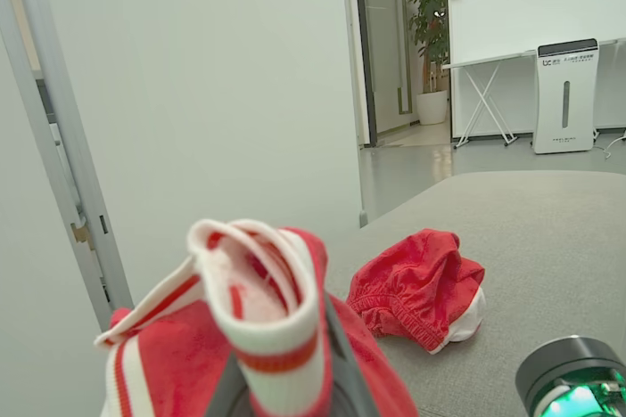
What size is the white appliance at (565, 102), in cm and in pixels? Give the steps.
True span ≈ 69.5 cm
Edge pixels: (563, 152), (568, 42)
Span in pixels = √((568 − 563)² + (152 − 42)²) = 110 px
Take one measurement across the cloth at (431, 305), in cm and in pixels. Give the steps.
True span ≈ 12.9 cm
Edge pixels: (386, 249), (459, 340)
Span in pixels = √((459 − 386)² + (340 − 249)²) = 117 px
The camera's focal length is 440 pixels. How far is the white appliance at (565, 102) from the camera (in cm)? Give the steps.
Depth = focal length × true span / span in pixels = 440 × 69.5 / 110 = 278.0 cm
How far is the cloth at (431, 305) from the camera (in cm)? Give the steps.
Depth = focal length × true span / span in pixels = 440 × 12.9 / 117 = 48.5 cm
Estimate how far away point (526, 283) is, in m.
0.583
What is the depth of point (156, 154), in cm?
87.2
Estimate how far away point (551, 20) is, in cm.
308.4
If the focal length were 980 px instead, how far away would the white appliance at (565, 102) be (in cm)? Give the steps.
Depth = focal length × true span / span in pixels = 980 × 69.5 / 110 = 619.2 cm
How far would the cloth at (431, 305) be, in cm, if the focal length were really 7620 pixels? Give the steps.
Depth = focal length × true span / span in pixels = 7620 × 12.9 / 117 = 840.2 cm
